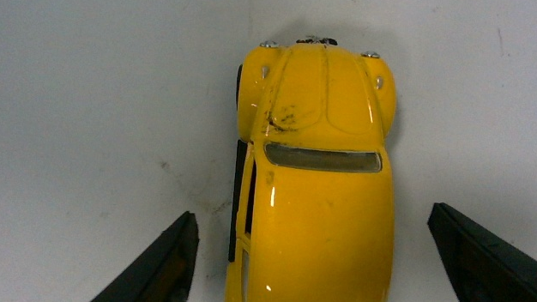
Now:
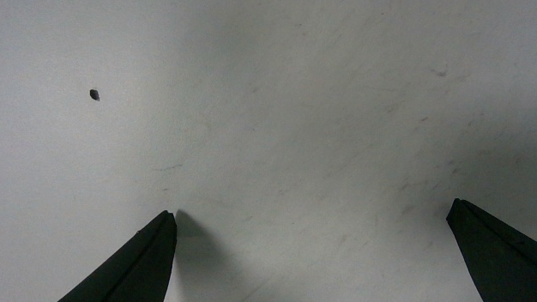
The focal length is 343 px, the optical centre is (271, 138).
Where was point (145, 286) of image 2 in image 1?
on the gripper
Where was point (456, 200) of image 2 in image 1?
on the gripper
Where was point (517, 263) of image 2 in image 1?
on the gripper
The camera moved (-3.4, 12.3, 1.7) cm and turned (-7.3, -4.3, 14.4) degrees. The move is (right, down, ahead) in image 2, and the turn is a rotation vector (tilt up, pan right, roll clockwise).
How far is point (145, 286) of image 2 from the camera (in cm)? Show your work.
In image 1: it moves with the camera, so can't triangulate
Depth ~ 7.9 cm
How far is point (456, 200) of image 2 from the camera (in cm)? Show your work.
In image 1: it moves with the camera, so can't triangulate
Depth ~ 9.7 cm
